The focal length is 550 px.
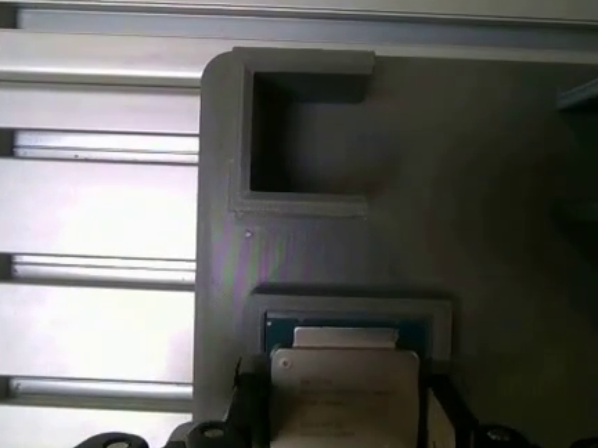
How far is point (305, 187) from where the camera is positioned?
0.540 feet

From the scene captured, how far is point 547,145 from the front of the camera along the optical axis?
0.537 feet

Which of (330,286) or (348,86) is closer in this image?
(348,86)

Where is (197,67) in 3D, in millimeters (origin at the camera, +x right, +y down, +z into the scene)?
(-32, -49, 170)

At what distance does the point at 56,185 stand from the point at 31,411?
7.4 centimetres

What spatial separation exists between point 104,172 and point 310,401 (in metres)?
0.094

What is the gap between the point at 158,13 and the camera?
170 mm

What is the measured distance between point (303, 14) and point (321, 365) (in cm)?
10.7

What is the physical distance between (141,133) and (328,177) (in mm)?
61

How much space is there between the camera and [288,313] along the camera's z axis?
15.6 centimetres

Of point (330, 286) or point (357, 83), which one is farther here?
point (330, 286)

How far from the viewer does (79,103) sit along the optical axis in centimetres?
17.1

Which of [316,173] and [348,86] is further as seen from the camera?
[316,173]

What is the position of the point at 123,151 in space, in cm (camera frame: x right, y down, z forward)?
(-5.5, -2.3, 17.3)

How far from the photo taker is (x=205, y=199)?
0.166 metres

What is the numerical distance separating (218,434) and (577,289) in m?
0.118

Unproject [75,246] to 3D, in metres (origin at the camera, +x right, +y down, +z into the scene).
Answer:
(-0.071, 0.007, 0.173)

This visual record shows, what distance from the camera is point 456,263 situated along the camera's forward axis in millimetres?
165

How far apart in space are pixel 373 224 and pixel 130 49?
0.304 ft

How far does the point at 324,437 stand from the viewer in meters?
0.155

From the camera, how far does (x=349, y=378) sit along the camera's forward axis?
0.510ft
